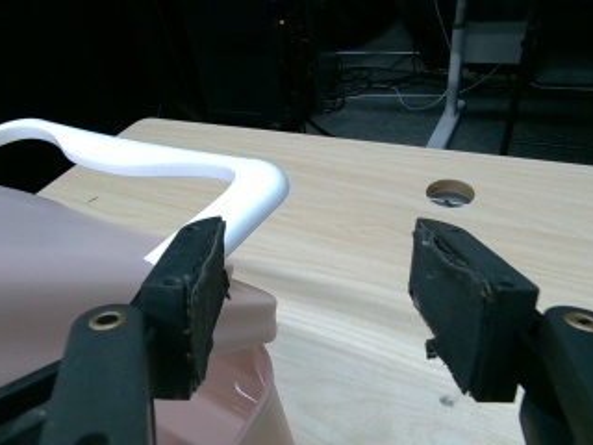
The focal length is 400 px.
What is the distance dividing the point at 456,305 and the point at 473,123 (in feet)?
5.951

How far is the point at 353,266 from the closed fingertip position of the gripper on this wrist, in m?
0.281

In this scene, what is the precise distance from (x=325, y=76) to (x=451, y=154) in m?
1.548

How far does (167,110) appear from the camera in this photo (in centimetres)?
170.6

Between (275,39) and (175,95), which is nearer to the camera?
(275,39)

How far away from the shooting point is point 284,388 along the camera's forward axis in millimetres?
306

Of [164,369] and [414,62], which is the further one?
[414,62]

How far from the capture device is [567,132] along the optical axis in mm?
1557

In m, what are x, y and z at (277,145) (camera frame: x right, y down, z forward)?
(-0.028, -0.110, 0.577)

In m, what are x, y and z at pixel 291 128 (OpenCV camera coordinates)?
(-0.023, -0.420, 1.808)

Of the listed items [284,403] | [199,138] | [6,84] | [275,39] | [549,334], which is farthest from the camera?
[275,39]

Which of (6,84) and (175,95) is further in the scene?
(175,95)

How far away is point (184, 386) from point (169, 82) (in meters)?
1.815

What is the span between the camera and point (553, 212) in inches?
15.79

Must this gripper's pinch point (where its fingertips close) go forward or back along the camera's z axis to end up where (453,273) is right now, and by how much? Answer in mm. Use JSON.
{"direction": "back", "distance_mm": 32}

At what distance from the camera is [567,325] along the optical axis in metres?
0.064

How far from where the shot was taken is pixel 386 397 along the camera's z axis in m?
0.290

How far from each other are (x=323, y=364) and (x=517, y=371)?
259mm

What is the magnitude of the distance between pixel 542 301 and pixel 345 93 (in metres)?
1.872

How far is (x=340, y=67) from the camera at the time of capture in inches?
86.58

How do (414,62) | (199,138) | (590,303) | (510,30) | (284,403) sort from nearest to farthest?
1. (284,403)
2. (590,303)
3. (199,138)
4. (510,30)
5. (414,62)

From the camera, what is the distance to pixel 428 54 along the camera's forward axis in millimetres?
1958

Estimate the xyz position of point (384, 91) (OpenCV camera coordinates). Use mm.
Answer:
(435, -649, 2011)

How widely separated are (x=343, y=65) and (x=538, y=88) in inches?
54.58

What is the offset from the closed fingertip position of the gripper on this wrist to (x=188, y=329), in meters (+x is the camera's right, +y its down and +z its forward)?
(-0.024, 0.012, -0.043)

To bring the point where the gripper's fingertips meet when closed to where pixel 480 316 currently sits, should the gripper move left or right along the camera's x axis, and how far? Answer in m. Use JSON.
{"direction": "right", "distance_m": 0.028}

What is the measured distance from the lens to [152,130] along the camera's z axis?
2.209 feet
